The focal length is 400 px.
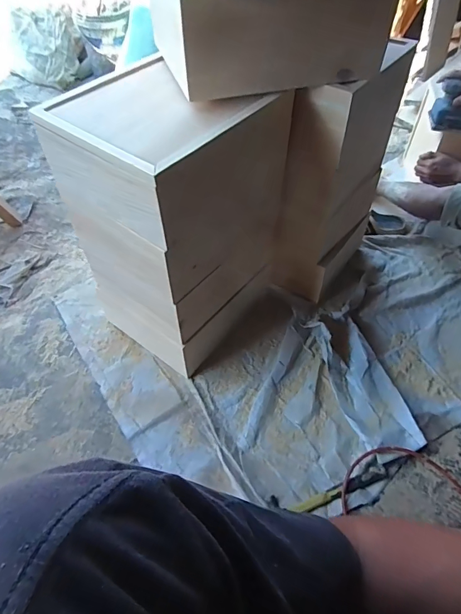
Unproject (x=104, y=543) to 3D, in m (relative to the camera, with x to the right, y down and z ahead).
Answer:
(-0.048, 0.090, 0.151)

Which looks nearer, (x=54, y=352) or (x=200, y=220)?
(x=200, y=220)

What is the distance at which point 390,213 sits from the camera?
52.88 inches

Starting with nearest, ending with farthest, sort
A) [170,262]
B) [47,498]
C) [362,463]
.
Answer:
[47,498]
[170,262]
[362,463]

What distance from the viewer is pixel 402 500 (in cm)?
82.3

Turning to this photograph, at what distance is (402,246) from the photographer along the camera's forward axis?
4.224 ft

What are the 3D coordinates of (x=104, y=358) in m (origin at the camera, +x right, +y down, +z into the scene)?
(-0.323, 0.133, 1.023)

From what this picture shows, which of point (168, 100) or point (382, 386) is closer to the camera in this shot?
point (168, 100)

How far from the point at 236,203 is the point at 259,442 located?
0.525m

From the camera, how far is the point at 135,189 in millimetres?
597

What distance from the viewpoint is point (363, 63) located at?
0.689m

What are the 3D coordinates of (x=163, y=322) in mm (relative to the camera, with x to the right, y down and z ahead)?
(-147, 35, 879)

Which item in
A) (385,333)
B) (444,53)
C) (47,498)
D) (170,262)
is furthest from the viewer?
(444,53)

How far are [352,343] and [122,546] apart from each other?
0.954 metres

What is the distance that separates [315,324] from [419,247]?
0.497 meters

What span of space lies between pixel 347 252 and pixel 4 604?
44.34 inches

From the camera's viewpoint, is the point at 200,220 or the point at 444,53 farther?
the point at 444,53

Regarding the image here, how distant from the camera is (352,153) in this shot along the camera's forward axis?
0.824 m

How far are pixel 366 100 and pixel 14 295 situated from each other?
1.120 meters

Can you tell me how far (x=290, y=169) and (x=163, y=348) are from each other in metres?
0.518

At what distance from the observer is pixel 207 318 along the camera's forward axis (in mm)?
918

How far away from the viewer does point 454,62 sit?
5.597 feet

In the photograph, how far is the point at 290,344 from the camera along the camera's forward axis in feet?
3.408
